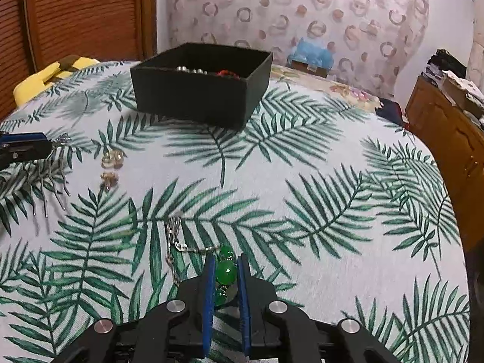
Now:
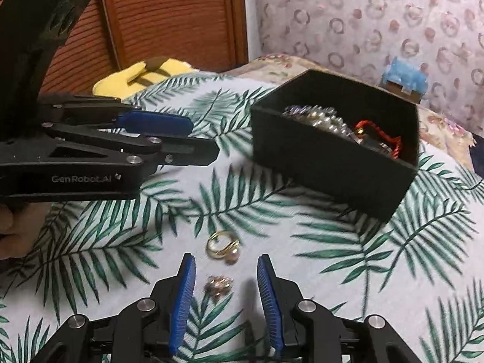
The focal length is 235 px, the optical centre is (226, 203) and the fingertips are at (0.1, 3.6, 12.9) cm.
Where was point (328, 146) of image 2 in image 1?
[182, 82]
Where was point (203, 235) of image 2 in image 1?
[100, 157]
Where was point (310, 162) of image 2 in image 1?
[172, 97]
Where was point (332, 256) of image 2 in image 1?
[193, 153]
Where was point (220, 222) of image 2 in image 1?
[111, 148]
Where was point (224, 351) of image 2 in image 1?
[114, 221]
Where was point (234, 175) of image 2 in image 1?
[123, 121]
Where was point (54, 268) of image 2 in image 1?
out of view
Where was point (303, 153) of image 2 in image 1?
[166, 91]
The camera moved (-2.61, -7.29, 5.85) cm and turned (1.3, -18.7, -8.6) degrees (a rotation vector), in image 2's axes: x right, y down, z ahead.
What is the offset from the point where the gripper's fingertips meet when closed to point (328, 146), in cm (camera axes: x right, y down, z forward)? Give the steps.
Same point in image 1: (182, 82)
Lens distortion: too large to triangulate
Estimated depth ≈ 14.2 cm
Right of the camera ≈ 6.8 cm
Down from the camera ≈ -3.8 cm
From the fingertips = (right, down, depth) - fingertips = (6.8, -3.8, 14.2) - (0.1, 3.6, 12.9) = (6.7, -7.4, 1.3) cm
Between the fingers? no
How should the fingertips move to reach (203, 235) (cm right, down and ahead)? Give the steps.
Same point in image 1: (100, 157)
Lens distortion: too large to triangulate
Estimated depth ≈ 16.2 cm
Right of the camera = (x - centre x) × depth / focal length = (203 - 226) × 16.2 / 235 = -1.6 cm
Down from the camera = (y - centre y) × depth / focal length = (235 - 203) × 16.2 / 235 = 2.2 cm
From the fingertips = (right, down, depth) - fingertips = (-1.6, 2.2, 16.2) - (0.1, 3.6, 12.9) = (-1.7, -1.4, 3.3) cm
Between the fingers? no
